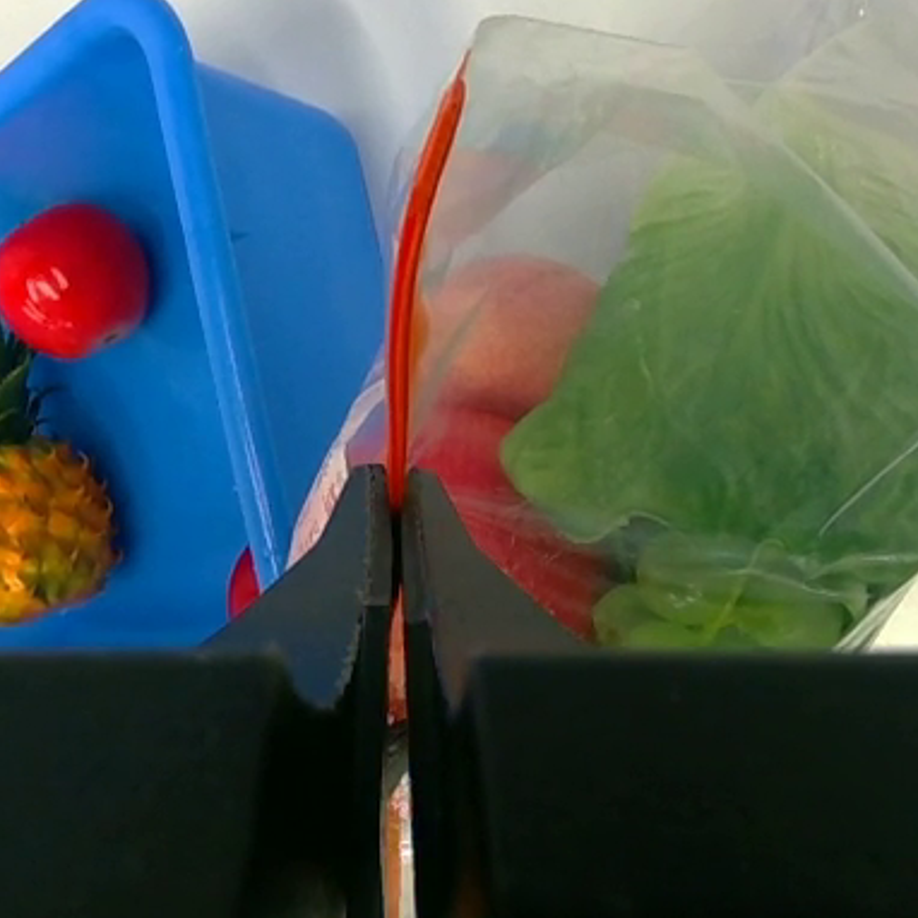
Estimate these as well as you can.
The red fruit at 70,272 width? I need it in mm. Answer in a sentence.

In reality, the red fruit at 70,272 is 77 mm wide.

What depth would a depth sensor at the camera report for the red fruit at 70,272? I need it in mm. Answer in a sentence.

From where the picture was taken, the red fruit at 70,272 is about 475 mm away.

Camera-to-blue tub at 251,275 range? I need it in mm. Answer in a sentence.

The blue tub at 251,275 is at a depth of 330 mm.

